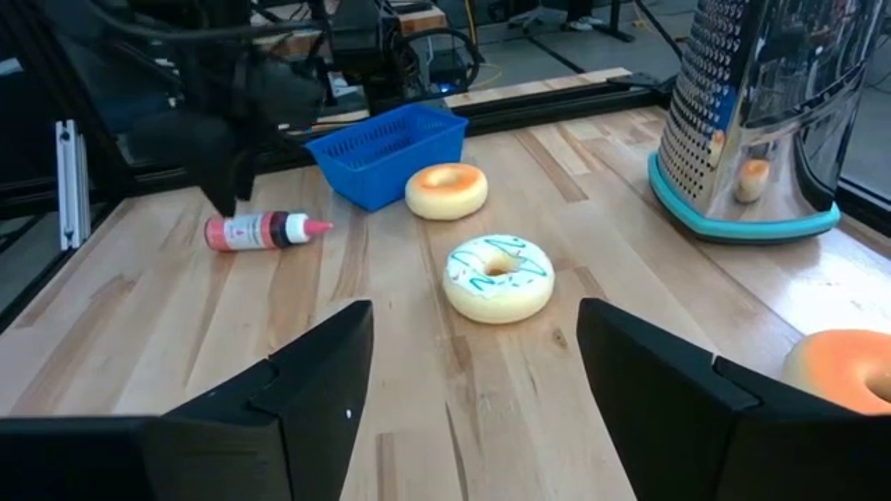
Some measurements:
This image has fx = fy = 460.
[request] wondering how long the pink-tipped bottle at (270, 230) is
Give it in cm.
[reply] 12.0cm
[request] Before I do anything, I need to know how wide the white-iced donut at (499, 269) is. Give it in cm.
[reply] 7.9cm
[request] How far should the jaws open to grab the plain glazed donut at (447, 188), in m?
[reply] 0.079m
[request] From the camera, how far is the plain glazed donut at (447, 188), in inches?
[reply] 17.2in
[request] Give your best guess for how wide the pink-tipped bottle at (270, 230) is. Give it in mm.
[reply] 34mm
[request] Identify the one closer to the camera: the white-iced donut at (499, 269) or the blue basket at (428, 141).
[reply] the white-iced donut
